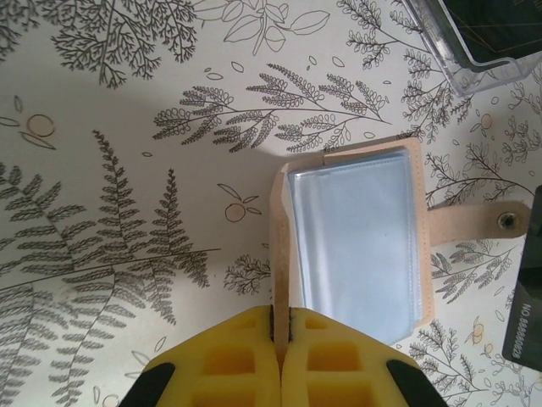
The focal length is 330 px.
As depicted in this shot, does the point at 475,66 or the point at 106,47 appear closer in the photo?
the point at 106,47

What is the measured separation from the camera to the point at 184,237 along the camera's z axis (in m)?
0.130

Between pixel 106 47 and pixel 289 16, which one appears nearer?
pixel 106 47

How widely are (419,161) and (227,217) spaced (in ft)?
0.354

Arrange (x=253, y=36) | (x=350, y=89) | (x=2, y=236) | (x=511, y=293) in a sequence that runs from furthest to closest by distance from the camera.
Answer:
(x=511, y=293) → (x=350, y=89) → (x=253, y=36) → (x=2, y=236)

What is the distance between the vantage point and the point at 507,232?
183mm

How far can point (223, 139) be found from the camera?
0.432 feet

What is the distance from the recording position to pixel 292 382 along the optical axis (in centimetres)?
6.0

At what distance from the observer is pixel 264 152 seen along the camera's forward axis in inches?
5.49

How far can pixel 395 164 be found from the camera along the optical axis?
0.165 meters

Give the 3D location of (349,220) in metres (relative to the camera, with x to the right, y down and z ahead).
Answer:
(0.035, 0.008, 0.155)

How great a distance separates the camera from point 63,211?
0.369 ft

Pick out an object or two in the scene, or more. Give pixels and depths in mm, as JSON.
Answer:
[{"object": "tan card holder", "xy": [415, 182], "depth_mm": 173}]

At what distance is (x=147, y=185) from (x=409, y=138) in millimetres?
129

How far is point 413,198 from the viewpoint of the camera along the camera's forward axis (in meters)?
0.173

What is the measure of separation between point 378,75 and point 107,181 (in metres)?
0.129

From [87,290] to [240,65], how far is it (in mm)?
102

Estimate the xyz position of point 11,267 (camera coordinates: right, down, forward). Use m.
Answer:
(-0.087, 0.021, 0.108)
